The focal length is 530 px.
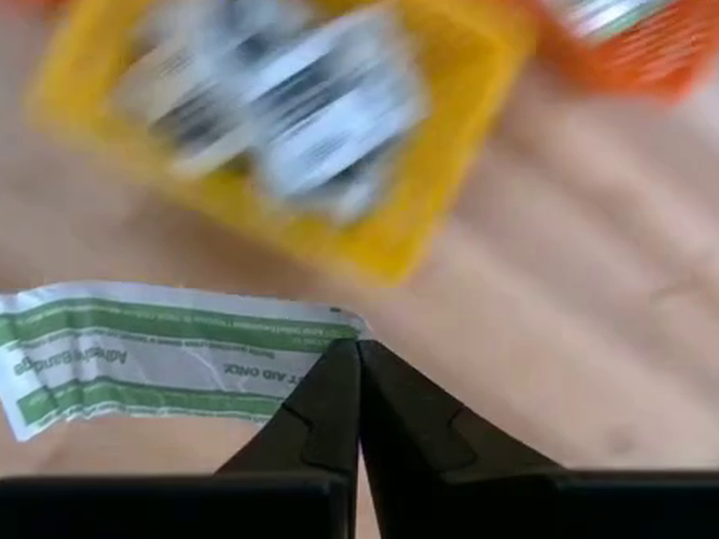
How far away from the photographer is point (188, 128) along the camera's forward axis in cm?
21.2

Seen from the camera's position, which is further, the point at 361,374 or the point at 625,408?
the point at 625,408

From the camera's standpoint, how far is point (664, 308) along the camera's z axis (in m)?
0.314

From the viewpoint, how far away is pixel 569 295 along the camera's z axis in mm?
298

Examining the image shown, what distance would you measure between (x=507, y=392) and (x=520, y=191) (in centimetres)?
10.9

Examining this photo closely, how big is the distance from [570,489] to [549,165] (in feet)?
0.893

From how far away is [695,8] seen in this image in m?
0.237

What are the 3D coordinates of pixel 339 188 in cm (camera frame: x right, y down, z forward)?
(-0.9, -3.4, 22.3)

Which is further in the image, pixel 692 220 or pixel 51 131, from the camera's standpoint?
pixel 692 220

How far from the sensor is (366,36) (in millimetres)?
222

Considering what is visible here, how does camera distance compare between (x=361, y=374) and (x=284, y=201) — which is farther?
(x=284, y=201)

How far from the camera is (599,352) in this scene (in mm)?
307

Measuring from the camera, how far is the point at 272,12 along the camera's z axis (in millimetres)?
212

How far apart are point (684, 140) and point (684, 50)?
3.25 inches

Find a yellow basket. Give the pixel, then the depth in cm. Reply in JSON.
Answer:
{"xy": [289, 109], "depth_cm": 21.3}

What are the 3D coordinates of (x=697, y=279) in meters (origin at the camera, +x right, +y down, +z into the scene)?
(0.192, 0.006, 0.317)

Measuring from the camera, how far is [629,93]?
236 mm

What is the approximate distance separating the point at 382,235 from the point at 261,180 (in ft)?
0.183
